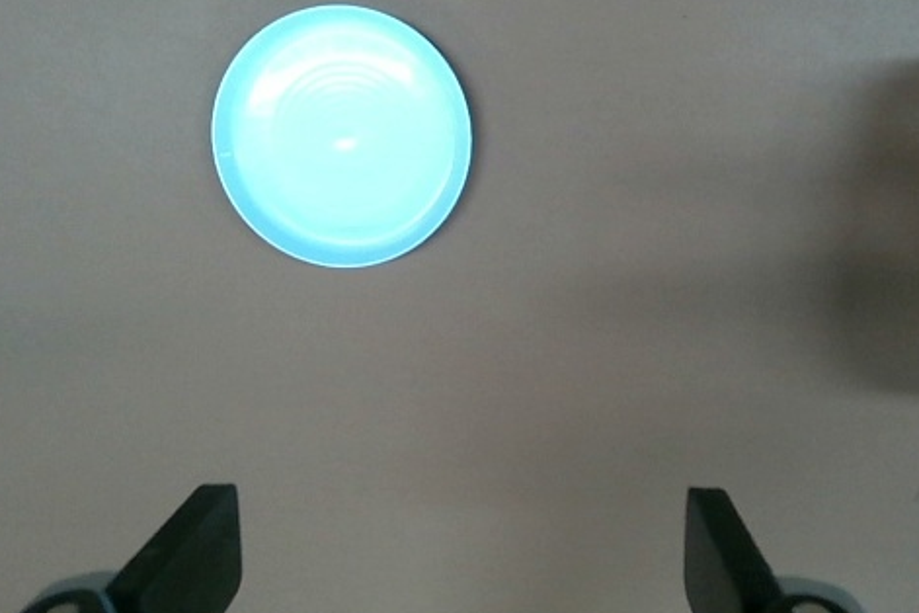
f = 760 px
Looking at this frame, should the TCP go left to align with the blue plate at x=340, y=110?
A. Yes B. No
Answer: A. Yes
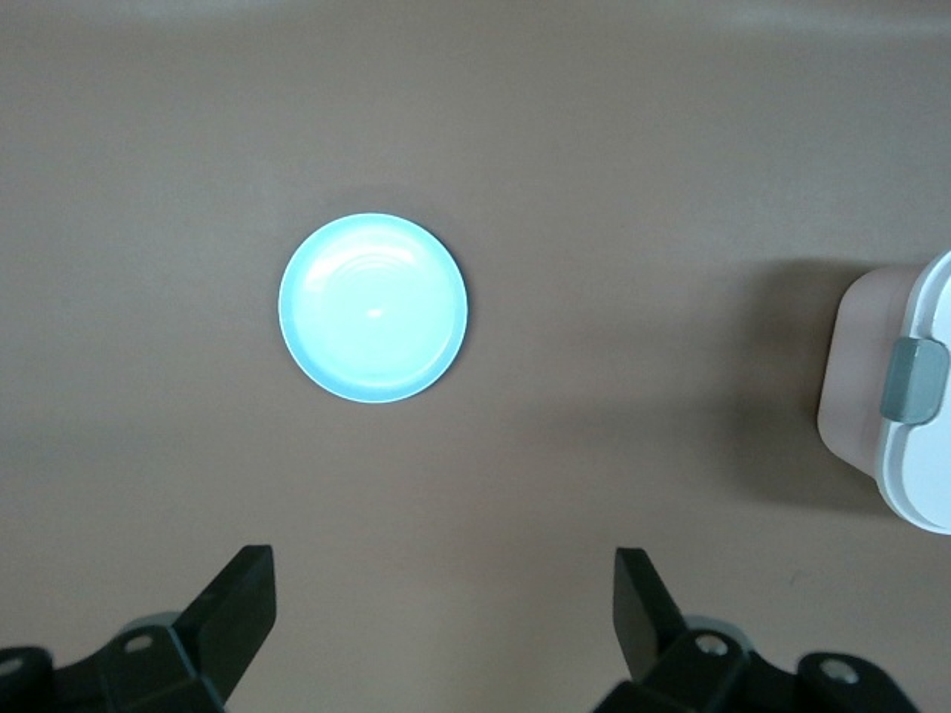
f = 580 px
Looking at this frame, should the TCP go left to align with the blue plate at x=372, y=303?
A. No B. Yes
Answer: B. Yes
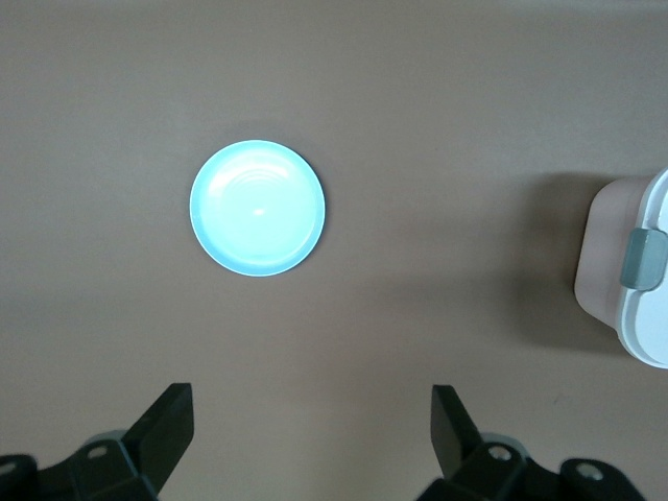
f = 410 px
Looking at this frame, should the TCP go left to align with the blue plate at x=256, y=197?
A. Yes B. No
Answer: A. Yes
